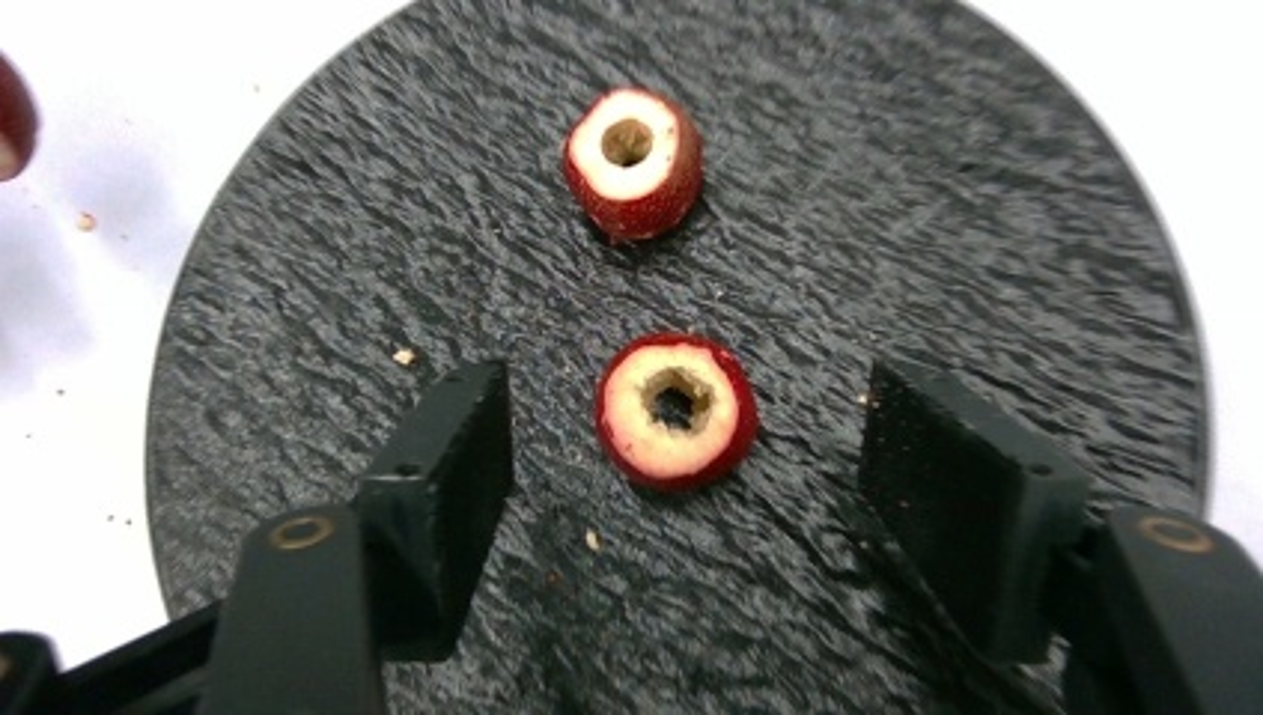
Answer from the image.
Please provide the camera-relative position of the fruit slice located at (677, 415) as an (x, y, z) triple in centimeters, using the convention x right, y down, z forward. (0.9, 1.1, 12.3)
